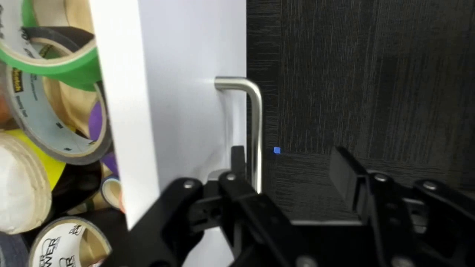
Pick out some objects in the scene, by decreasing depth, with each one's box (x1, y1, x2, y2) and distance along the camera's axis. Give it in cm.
1. masking tape roll: [0, 132, 52, 234], 23.3 cm
2. black tape roll: [4, 27, 113, 165], 21.4 cm

